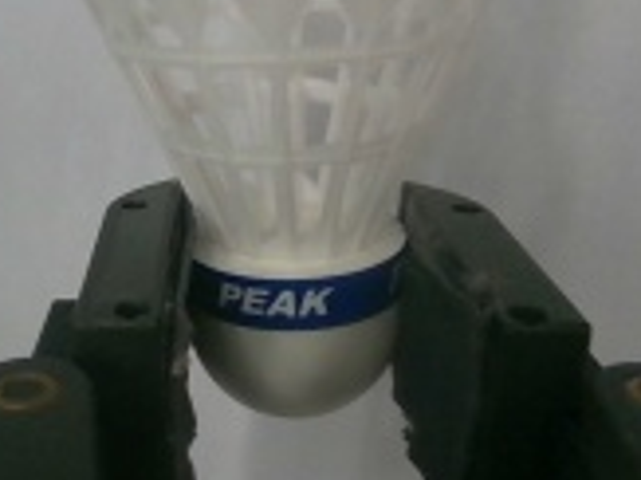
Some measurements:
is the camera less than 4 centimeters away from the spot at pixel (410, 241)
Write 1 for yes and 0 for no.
0
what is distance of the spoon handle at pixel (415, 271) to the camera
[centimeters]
I don't see the spoon handle anywhere in the frame.
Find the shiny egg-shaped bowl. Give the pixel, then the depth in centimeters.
I don't see the shiny egg-shaped bowl anywhere in the frame.
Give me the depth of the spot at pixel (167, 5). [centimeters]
7.0 centimeters
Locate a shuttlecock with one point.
(289, 37)
